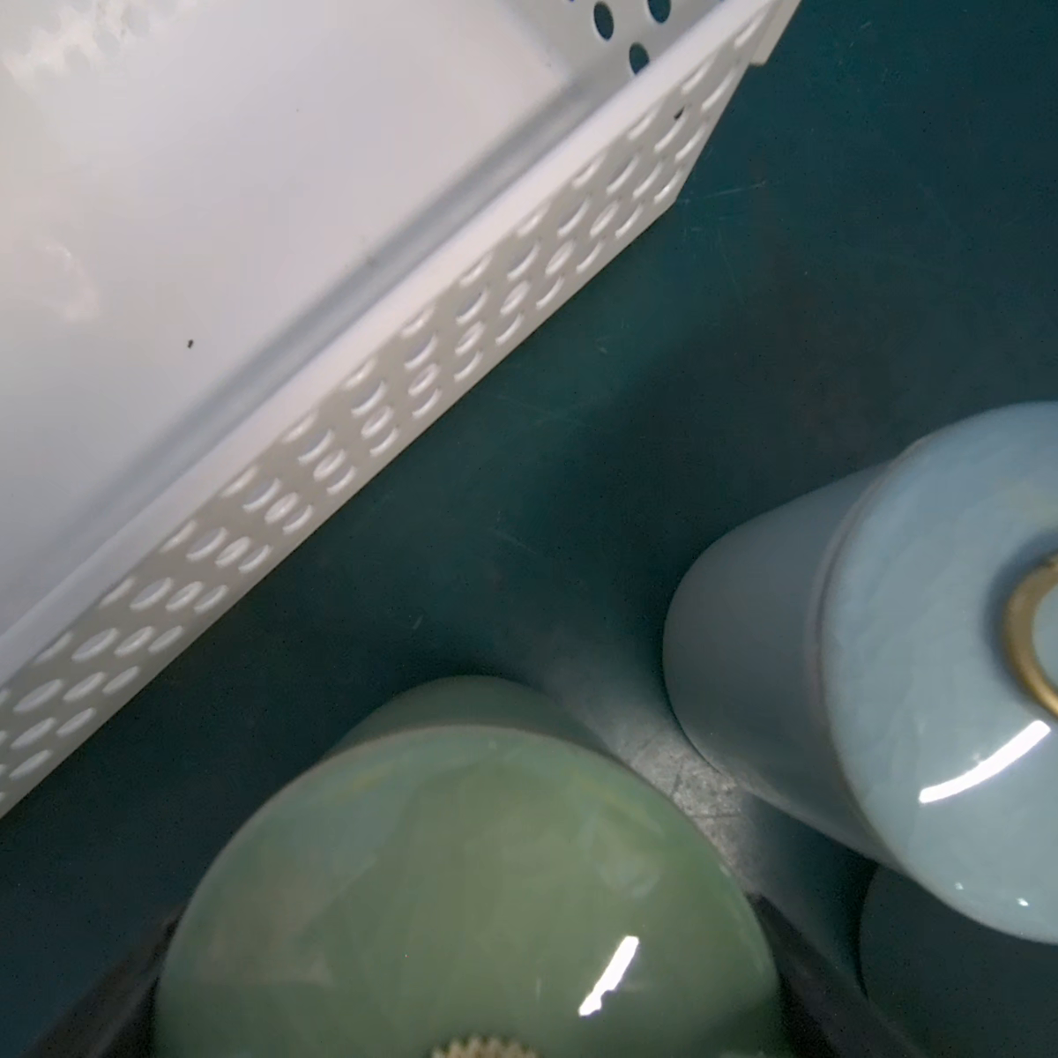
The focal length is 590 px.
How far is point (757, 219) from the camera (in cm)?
18.4
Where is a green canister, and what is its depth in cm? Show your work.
Position in the image: (452, 871)
Opposite edges: (210, 867), (725, 867)
Size in pixels = 725 − 210 = 515 px
Actual size ≈ 6.1 cm
Depth = focal length × actual size / size in pixels = 590 × 6.1 / 515 = 7.0 cm
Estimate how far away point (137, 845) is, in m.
0.167
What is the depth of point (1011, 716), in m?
0.085
